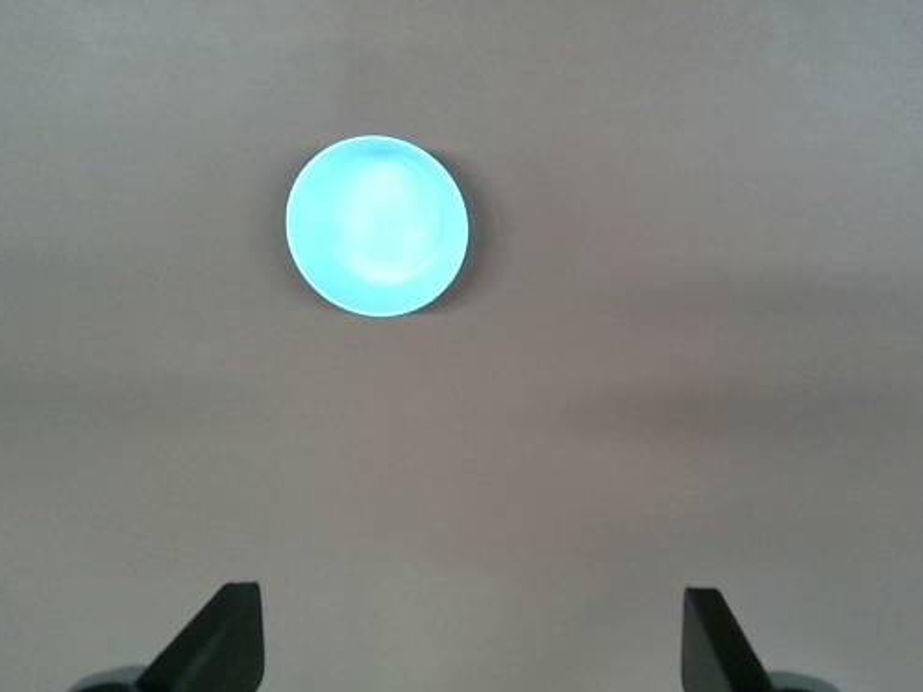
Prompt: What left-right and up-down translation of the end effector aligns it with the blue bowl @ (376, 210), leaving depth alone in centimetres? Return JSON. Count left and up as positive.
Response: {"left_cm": 9.3, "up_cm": 11.4}

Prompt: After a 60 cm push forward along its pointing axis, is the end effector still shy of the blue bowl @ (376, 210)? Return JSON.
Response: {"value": false}

